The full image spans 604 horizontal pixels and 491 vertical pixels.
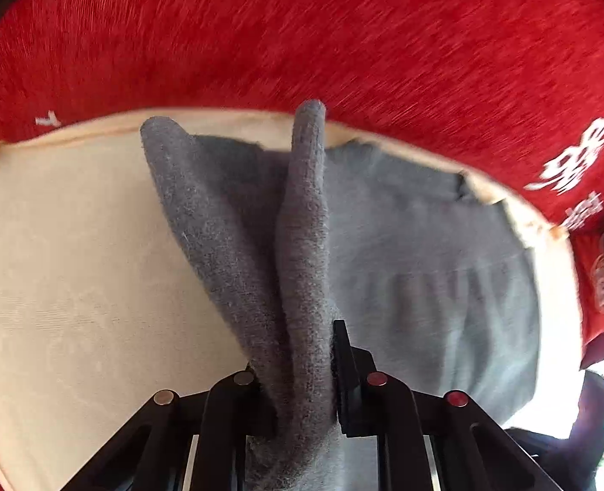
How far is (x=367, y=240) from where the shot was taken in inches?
7.35

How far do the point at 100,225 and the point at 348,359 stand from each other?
167 millimetres

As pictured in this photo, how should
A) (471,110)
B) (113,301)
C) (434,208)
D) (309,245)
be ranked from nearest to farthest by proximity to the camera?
(309,245)
(113,301)
(471,110)
(434,208)

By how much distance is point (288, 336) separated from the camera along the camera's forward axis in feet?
0.306

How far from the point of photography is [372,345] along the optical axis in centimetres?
16.6

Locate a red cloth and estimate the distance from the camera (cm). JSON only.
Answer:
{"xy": [309, 33], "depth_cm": 11.6}

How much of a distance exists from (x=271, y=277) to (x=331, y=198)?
95 millimetres

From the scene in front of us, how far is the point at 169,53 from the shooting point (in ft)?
0.376

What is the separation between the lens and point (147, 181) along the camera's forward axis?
15.5 centimetres

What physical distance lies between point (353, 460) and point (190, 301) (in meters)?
0.150

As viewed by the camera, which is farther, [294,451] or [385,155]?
[385,155]

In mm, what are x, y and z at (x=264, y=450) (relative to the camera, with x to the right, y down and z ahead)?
(-14, 72, 73)

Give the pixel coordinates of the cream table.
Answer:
[75,268]

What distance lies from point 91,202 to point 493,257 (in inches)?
14.02

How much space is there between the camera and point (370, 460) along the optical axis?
0.134 metres

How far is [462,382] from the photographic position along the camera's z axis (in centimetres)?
16.9

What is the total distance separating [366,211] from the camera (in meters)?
0.192

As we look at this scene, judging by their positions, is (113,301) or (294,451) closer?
(294,451)

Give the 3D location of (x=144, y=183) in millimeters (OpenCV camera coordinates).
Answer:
(-106, -43, 154)
